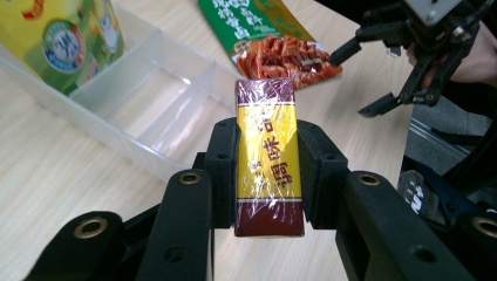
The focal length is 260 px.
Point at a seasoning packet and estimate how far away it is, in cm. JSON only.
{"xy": [270, 216], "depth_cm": 9.6}
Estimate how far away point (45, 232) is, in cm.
22.4
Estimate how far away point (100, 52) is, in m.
0.256
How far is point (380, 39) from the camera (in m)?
0.292
